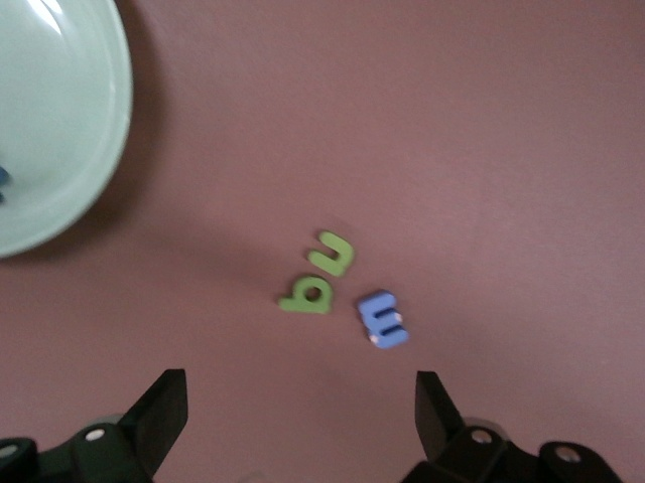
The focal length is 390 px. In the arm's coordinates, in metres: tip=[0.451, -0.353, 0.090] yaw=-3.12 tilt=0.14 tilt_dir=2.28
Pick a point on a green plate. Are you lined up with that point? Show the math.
Green plate: pixel (66, 72)
Going straight down, the gripper lands at: (297, 310)
Offset right in the image ≈ -0.122 m
Offset up in the image ≈ 0.148 m
Image right, in the arm's axes = (cos(yaw), sin(yaw)) = (cos(-3.12), sin(-3.12)) = (-1.000, -0.022)
Image up, in the arm's axes = (-sin(yaw), cos(yaw)) = (0.022, -1.000)
Move = offset right × image right + offset up × image up = -0.122 × (-1.000, -0.022) + 0.148 × (0.022, -1.000) = (0.125, -0.145) m
Goal = tip + move = (0.451, -0.353) + (0.125, -0.145) = (0.576, -0.498) m
Length of the move = √(0.125² + (-0.145)²) = 0.191 m
Lined up (within 0.02 m)? 0.191 ≥ 0.02, so no
